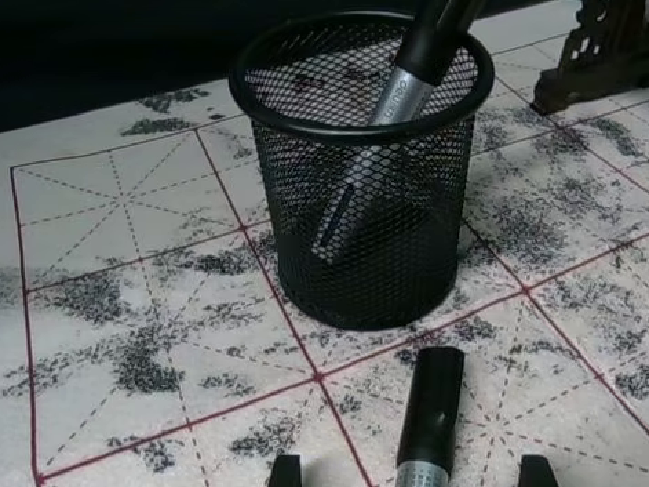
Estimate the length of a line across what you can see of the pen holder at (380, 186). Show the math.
Real size ≈ 12.3 cm
Edge pixels: (315, 317), (374, 12)
Size in the image = sqrt((374 - 315)^2 + (317 - 12)^2) = 311 px
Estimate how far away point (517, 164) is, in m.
0.302
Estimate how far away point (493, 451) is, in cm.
19.3
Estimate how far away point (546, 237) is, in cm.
26.3
